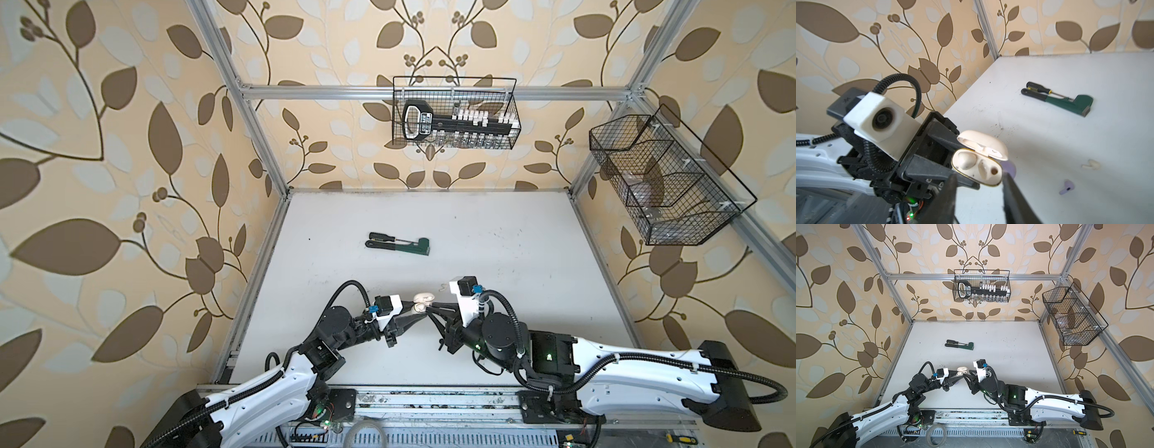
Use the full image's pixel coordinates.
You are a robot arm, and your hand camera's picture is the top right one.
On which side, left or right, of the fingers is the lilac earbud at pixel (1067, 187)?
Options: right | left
right

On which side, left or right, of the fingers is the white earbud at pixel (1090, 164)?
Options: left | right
right

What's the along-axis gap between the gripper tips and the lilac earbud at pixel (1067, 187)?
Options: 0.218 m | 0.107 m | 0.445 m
0.107 m

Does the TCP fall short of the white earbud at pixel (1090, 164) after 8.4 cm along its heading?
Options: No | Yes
Yes

